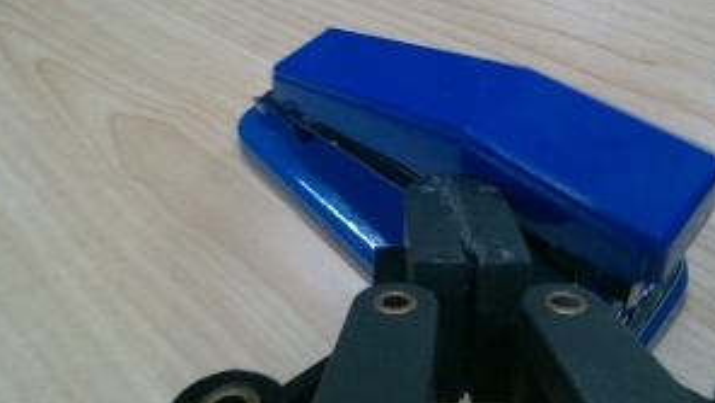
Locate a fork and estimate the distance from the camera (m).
This photo doesn't show any fork.
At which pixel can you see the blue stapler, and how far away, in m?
501,145, 0.092 m
